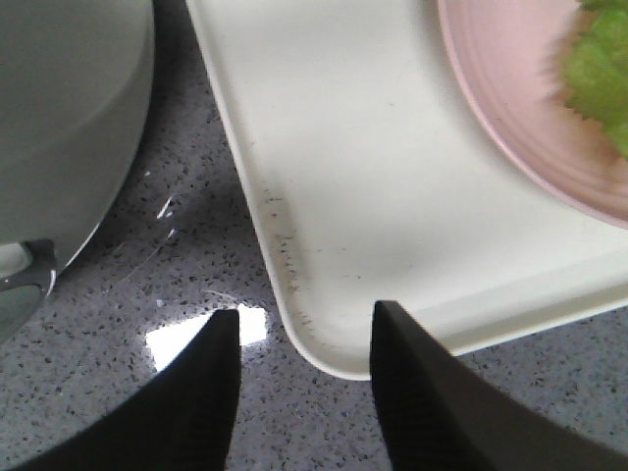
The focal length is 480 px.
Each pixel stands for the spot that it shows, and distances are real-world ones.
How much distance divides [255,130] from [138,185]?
58 mm

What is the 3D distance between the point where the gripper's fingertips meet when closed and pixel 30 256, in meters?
0.08

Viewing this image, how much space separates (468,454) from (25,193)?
12.3 centimetres

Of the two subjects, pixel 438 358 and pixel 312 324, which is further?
pixel 312 324

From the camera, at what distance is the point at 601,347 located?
21.9 cm

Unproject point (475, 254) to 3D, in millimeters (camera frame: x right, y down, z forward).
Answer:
(75, 17, 211)

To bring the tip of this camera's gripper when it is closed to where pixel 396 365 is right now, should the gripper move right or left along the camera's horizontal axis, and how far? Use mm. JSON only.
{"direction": "right", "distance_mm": 18}

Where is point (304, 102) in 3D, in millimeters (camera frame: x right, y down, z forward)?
(1, -49, 209)

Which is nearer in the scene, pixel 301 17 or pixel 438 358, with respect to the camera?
pixel 438 358

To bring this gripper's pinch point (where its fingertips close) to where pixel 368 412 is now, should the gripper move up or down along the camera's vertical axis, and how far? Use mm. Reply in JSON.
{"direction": "down", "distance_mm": 58}

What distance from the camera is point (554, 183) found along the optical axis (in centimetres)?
20.4

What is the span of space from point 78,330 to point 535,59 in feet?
0.76

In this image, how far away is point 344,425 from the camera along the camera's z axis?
219mm

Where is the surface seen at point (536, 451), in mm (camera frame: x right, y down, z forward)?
(29, 29, 61)

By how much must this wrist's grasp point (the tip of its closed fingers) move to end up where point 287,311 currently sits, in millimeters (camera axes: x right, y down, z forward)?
(-7, 10, 83)

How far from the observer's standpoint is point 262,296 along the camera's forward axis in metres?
0.22

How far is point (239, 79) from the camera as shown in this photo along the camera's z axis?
8.09 inches

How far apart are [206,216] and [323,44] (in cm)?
9.0

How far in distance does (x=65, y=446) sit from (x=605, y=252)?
0.723 feet

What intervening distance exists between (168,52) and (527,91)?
0.513ft

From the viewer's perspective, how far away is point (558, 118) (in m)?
0.21

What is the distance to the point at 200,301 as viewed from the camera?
21.7cm

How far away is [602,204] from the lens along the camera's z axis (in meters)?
0.21

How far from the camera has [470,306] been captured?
212 millimetres

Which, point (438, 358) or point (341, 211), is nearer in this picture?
point (438, 358)
